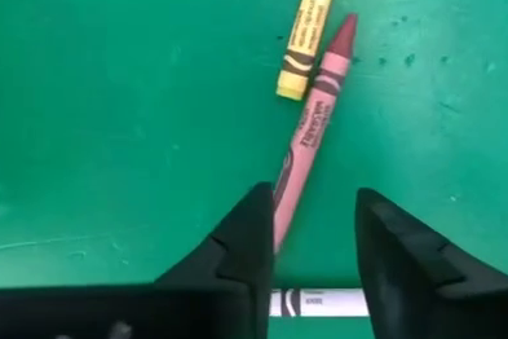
[request] Hey, quick one: is the reddish-brown crayon @ x=314, y=114 or the yellow crayon @ x=317, y=3 farther from the gripper's fingertips?
[reply] yellow crayon
[request] If the fingertips moved straight toward the white-wrapped crayon @ x=317, y=304 and could travel 2 centimeters, would they reach it?
[reply] No.
